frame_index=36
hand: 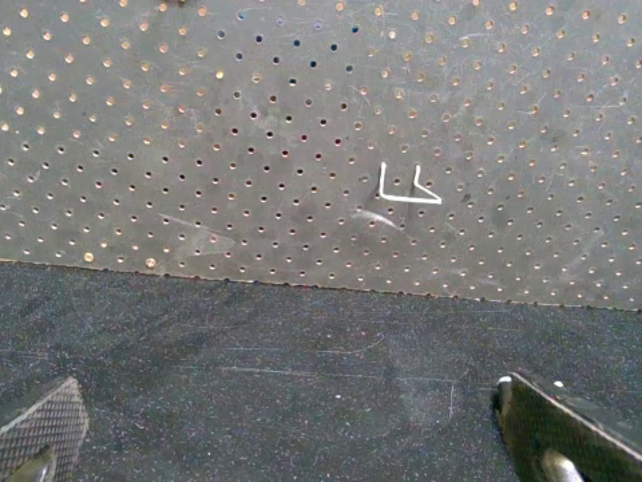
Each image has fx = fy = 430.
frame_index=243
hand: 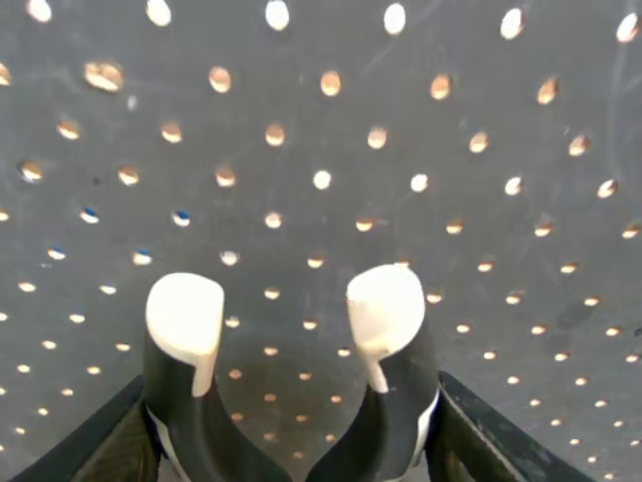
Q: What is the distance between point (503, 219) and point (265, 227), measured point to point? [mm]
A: I'd say 51 mm.
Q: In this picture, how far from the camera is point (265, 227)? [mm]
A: Roughly 92 mm.
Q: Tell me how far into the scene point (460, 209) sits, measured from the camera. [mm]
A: Maybe 94 mm.
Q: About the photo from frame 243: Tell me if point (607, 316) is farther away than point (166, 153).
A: Yes
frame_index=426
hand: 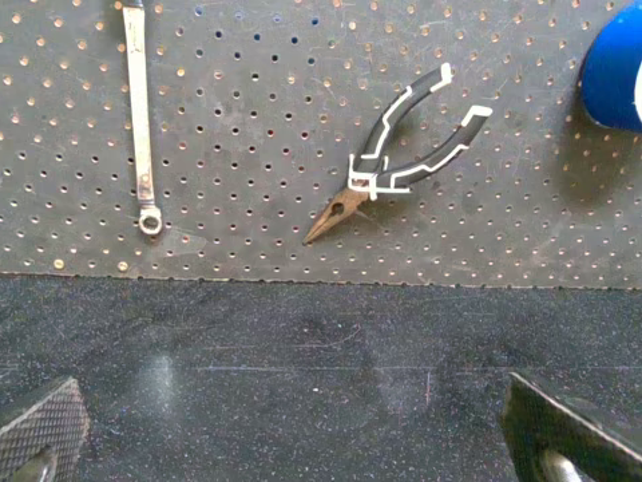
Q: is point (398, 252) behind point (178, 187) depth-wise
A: Yes
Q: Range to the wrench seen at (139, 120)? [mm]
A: It's about 296 mm away.
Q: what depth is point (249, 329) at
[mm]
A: That's 324 mm.
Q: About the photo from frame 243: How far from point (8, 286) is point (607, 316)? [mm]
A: Best guess: 149 mm.
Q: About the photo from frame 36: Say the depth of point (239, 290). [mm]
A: Looks like 365 mm.
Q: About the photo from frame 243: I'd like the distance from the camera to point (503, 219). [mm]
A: 96 mm.
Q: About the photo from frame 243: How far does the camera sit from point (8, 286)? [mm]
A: I'd estimate 100 mm.
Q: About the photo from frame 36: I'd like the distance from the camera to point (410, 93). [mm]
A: I'd estimate 318 mm.
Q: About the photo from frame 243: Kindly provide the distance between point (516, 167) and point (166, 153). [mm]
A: 70 mm
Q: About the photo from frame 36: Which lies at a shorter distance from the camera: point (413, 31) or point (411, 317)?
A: Point (413, 31) is nearer.
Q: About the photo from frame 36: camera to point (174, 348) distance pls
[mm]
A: Around 297 mm.
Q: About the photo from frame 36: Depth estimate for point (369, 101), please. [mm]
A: It's 318 mm away.
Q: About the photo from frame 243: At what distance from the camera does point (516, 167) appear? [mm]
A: 91 mm from the camera.
